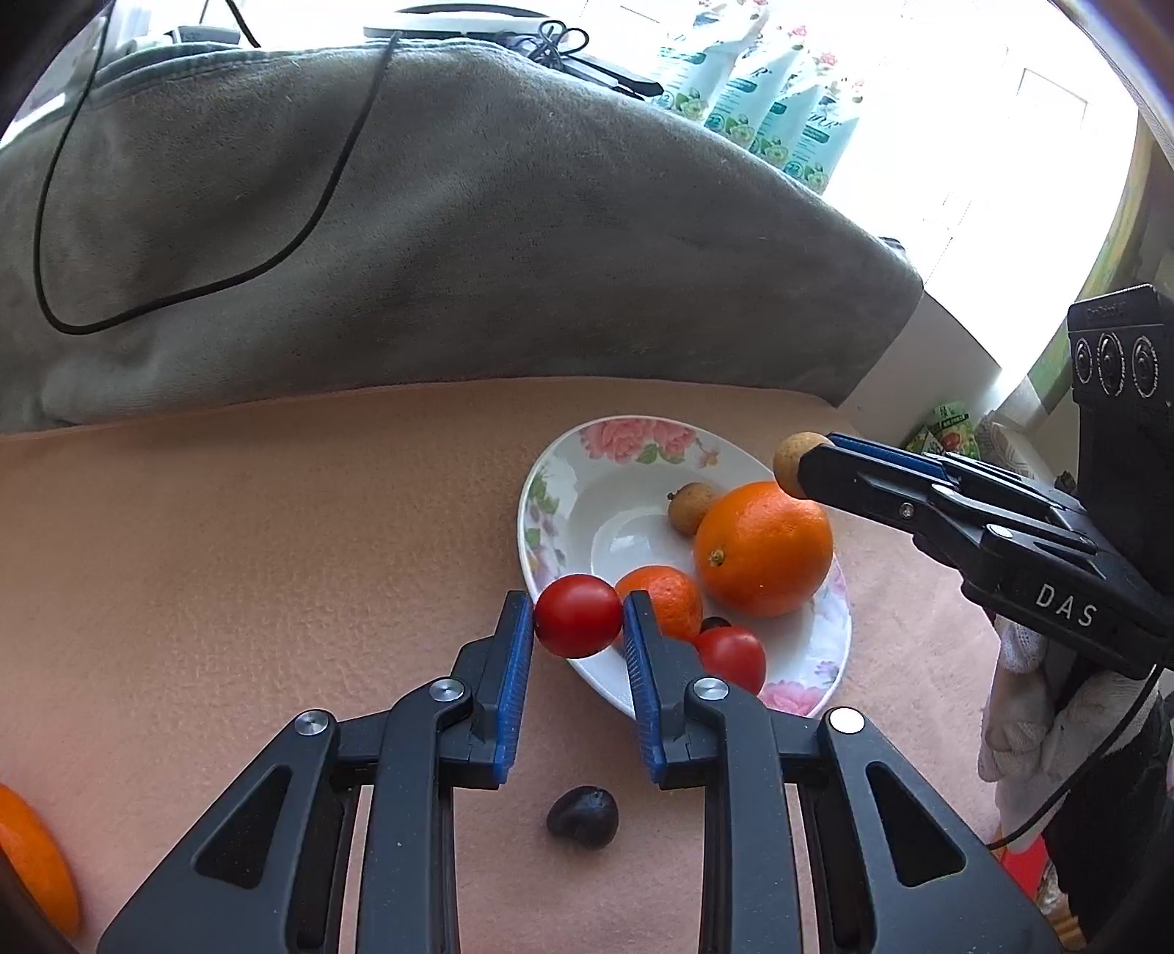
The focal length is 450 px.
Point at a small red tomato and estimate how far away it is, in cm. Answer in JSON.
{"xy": [577, 610], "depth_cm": 11.4}
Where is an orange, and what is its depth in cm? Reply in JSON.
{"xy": [760, 544], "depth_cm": 17.6}
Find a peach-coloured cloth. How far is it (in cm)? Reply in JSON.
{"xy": [205, 577], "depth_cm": 13.8}
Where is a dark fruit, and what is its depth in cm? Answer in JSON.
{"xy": [585, 816], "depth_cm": 12.0}
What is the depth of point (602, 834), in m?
0.118
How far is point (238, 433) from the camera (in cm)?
18.4
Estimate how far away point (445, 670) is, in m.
0.156
